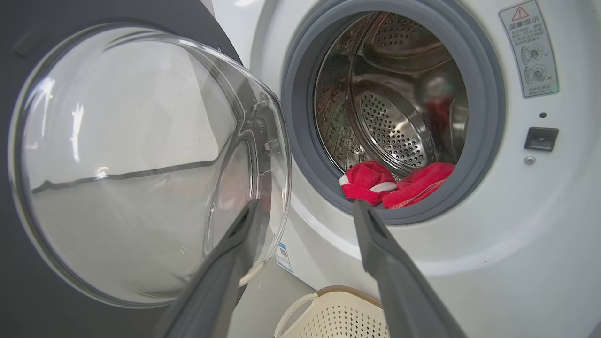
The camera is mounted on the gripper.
<question>Measure how far the perforated steel drum at x=395, y=136 and the grey rubber seal at x=300, y=141 are from each other. [millimeters]</question>
<answer>375 mm.</answer>
<question>Which one is deeper in the image, the perforated steel drum at x=395, y=136 or the surface at x=457, y=200?</question>
<answer>The perforated steel drum at x=395, y=136.</answer>
<question>Camera-to-surface at x=542, y=280 range in millimeters?</question>
<answer>235 mm.</answer>
<question>Farther one, the grey rubber seal at x=300, y=141 or the surface at x=418, y=114?</question>
<answer>The surface at x=418, y=114.</answer>
<question>What's the depth to the surface at x=497, y=189 in millimeters?</question>
<answer>250 mm.</answer>
